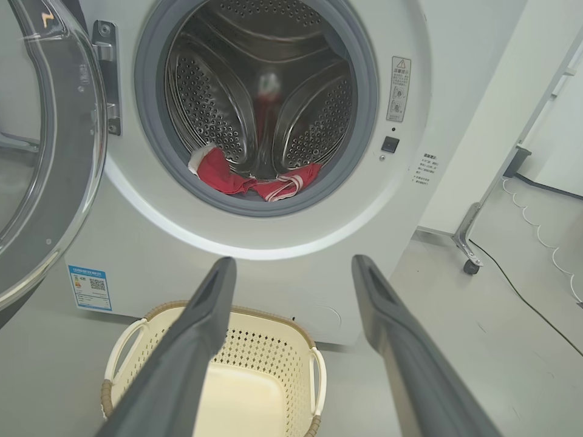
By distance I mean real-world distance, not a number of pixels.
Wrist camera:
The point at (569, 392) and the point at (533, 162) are 112.0 in apart.
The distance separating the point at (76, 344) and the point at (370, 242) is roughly 22.5 in.
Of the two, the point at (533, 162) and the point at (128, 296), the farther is the point at (533, 162).
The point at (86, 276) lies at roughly 20.9 in from the camera.
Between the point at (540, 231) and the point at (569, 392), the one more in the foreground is the point at (569, 392).
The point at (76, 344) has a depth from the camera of 21.0 in.
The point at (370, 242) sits 19.8 in from the camera.
